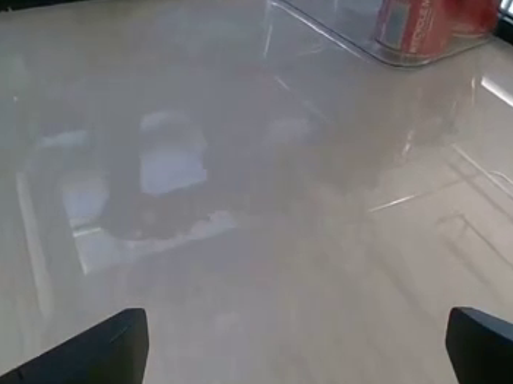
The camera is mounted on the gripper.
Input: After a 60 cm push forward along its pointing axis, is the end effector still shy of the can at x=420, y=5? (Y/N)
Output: N
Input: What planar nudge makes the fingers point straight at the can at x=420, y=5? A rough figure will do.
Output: right by 13 cm; up by 11 cm
